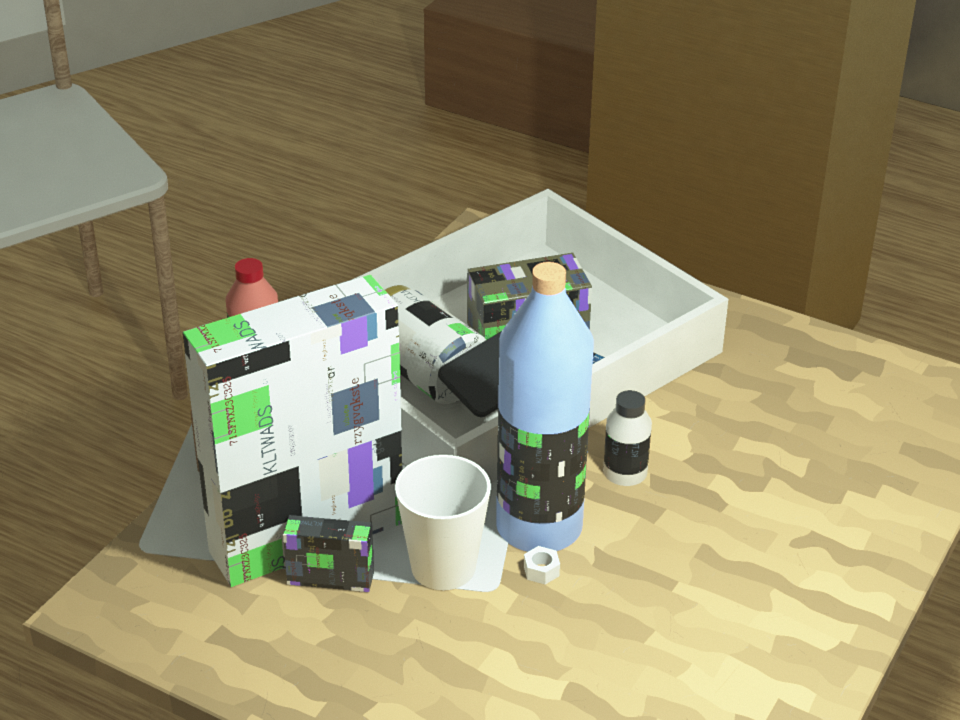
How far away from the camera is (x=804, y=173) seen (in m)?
2.830

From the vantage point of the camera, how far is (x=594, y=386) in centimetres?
186.8

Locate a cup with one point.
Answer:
[446,538]

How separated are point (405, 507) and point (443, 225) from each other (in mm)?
2049

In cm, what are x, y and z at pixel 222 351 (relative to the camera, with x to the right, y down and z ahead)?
(-22.8, -0.8, 155.2)

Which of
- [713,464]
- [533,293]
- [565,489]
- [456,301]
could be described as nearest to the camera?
[533,293]

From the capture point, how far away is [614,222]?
308.3 cm

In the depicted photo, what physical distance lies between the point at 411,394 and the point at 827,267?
1.293 metres

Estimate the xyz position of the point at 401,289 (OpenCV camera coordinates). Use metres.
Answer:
(-0.088, -0.079, 1.955)

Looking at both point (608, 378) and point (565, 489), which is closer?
point (565, 489)

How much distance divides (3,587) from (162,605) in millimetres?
1219

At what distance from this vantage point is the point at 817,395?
194.8 centimetres

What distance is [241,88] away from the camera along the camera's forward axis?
4.099 metres

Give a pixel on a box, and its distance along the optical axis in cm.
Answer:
(329, 553), 167.4 cm

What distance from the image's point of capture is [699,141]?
9.513 ft

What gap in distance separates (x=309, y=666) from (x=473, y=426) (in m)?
0.375

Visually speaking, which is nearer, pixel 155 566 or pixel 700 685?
pixel 700 685

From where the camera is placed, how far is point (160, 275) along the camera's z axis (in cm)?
301.9

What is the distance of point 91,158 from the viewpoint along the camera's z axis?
2969 millimetres
